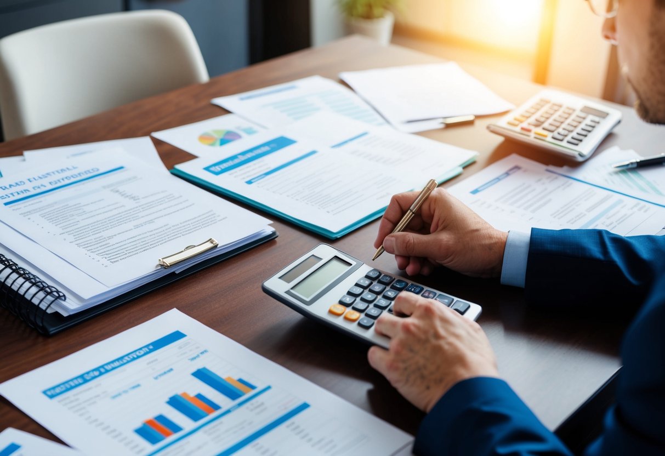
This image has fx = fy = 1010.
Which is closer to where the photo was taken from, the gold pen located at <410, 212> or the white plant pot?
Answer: Going with the gold pen.
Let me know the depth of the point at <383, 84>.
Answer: Depth: 143.6 cm.
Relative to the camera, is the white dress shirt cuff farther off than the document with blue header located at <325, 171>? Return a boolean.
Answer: false
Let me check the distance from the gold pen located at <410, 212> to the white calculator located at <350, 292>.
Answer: About 12.6 cm, straight-line.
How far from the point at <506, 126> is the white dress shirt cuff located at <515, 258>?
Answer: Roughly 31.1 cm in a straight line.
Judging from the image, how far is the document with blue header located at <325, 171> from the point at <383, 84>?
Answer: Best guess: 31.8 cm.
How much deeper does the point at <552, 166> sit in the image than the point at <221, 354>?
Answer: 31.8 cm.
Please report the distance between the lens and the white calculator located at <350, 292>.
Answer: I'd say 92.2 cm.
